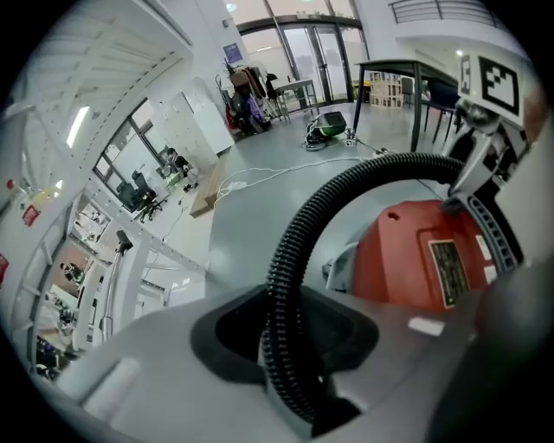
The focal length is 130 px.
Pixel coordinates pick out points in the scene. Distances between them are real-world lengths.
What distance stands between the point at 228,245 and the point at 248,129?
112.77 inches

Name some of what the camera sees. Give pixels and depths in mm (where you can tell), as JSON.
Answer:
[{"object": "flat brown board", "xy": [202, 191], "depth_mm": 1777}, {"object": "glass doors", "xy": [321, 39]}, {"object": "hose", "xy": [286, 294]}]

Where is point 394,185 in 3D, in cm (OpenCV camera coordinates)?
(69.4, -21.3, 63.6)

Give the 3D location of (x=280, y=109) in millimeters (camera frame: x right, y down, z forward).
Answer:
(-18, -2659, 2568)

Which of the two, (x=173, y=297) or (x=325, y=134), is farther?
(x=325, y=134)

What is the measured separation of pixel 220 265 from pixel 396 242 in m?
0.757

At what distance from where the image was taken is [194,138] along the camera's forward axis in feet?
7.389

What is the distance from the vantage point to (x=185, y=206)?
2.055m

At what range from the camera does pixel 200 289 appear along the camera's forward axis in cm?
73.4

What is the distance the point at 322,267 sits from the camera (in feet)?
1.674

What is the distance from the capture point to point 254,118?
2277mm

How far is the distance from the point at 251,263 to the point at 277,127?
105.51 inches

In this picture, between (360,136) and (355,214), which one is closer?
(355,214)

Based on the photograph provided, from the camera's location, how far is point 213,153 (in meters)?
2.596

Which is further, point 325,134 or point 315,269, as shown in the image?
point 325,134

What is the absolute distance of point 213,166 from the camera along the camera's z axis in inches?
107.75

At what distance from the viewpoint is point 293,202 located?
31.47 inches

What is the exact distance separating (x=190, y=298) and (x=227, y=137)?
2.955 meters
